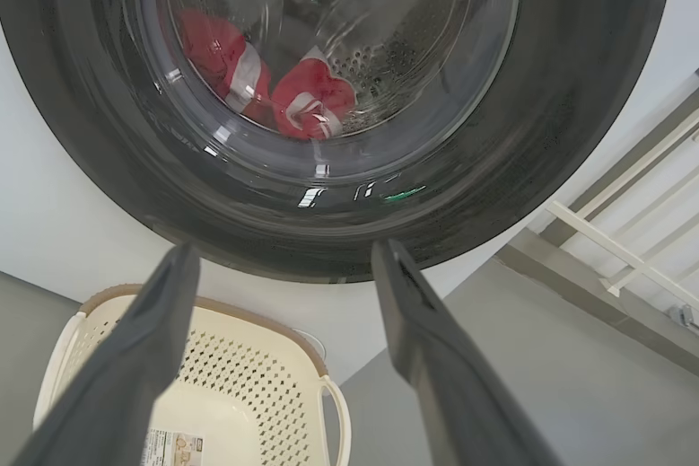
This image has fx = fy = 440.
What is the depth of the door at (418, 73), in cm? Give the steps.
Real size ~ 46.0 cm
Edges: (20, 73), (638, 73)
Size in pixels = 638 - 20 = 618 px
Depth = focal length * real size / size in pixels = 440 * 46.0 / 618 = 32.8 cm
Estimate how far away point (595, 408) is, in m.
1.01
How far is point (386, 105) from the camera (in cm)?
43.2
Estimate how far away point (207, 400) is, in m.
0.53
